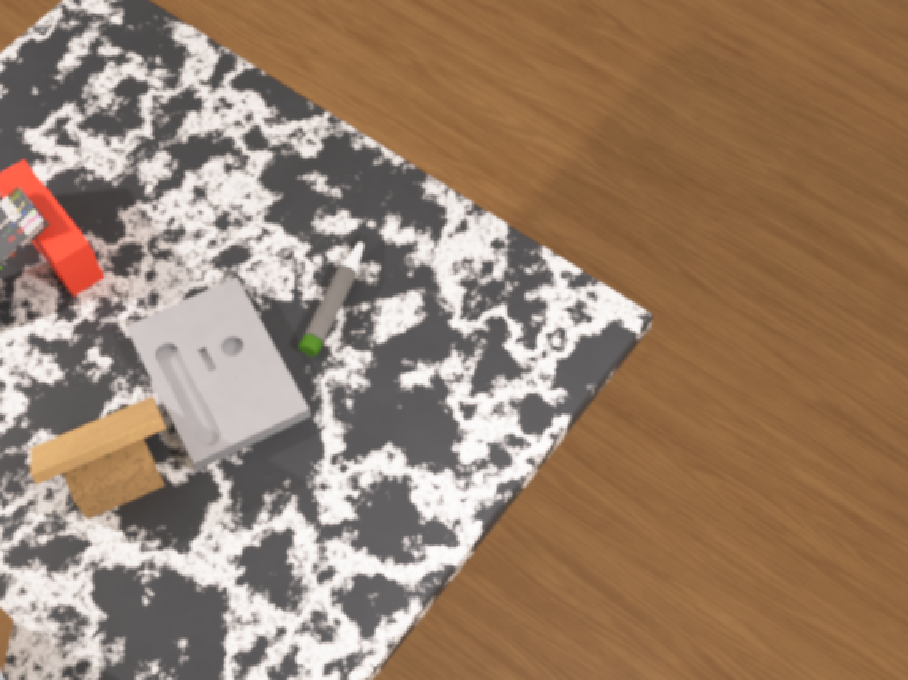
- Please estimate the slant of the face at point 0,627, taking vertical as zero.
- roughly 0 deg
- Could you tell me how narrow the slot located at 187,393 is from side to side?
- roughly 21 mm
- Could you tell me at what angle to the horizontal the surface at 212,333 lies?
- roughly 0 deg
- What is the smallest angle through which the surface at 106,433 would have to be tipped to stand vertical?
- roughly 43 deg
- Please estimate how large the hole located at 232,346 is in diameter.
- roughly 20 mm
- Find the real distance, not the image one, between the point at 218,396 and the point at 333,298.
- roughly 138 mm
